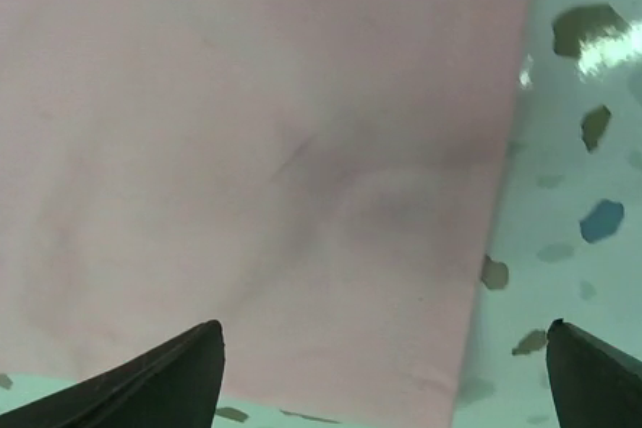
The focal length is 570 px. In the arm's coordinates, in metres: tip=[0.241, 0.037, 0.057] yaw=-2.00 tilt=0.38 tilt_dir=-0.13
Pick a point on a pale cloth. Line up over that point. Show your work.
Pale cloth: at (193, 114)
Spot straight below the gripper: (402, 245)
Error right in the picture ≈ -0.065 m
Error up in the picture ≈ 0.044 m
Picture right, in the arm's axes = (cos(yaw), sin(yaw)) = (cos(-2.00), sin(-2.00)) = (-0.416, -0.909)
Picture up, in the arm's axes = (-sin(yaw), cos(yaw)) = (0.909, -0.416)
Move = error right × picture right + error up × picture up = -0.065 × (-0.416, -0.909) + 0.044 × (0.909, -0.416) = (0.067, 0.041) m
Target = tip + move = (0.241, 0.037) + (0.067, 0.041) = (0.308, 0.078) m
Length of the move = √(0.067² + 0.041²) = 0.079 m
Lined up already (within 0.02 m)? 0.079 ≥ 0.02, so no
